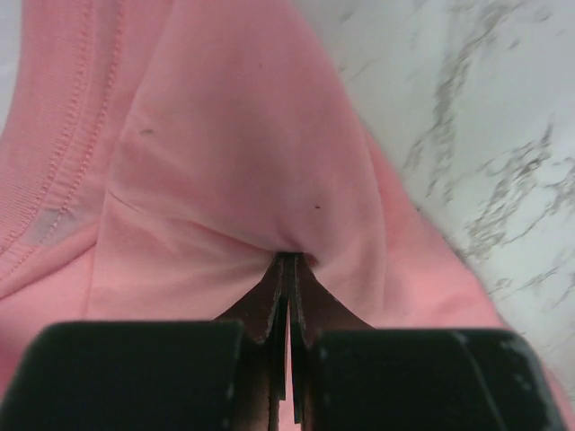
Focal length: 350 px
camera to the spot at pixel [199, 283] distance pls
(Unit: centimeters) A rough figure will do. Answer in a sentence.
Along the camera's viewing axis, the spot at pixel [199, 283] is 14 cm out.
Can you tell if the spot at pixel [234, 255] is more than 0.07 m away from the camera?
yep
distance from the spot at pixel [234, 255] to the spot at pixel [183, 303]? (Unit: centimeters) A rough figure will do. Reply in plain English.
Straight-line distance, the spot at pixel [234, 255] to the spot at pixel [183, 303]: 3 cm.
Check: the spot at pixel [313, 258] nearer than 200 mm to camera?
yep
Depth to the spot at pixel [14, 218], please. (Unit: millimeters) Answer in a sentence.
The camera sees the spot at pixel [14, 218] at a depth of 117 mm.
